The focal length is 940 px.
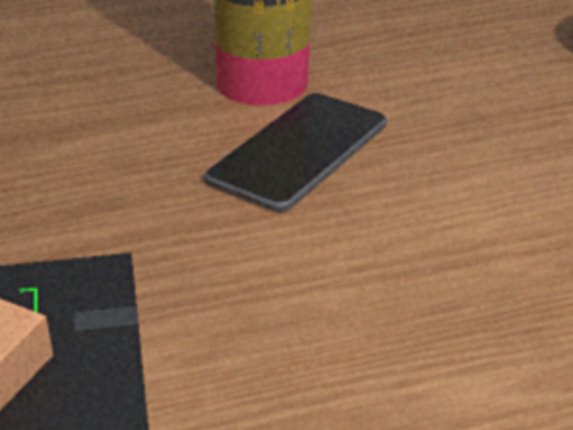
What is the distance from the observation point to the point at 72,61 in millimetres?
821

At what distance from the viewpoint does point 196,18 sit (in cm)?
89.3

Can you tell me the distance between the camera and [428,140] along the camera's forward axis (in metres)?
0.72

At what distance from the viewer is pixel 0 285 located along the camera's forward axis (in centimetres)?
53.1

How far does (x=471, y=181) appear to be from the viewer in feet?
2.21

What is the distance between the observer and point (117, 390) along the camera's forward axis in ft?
1.53
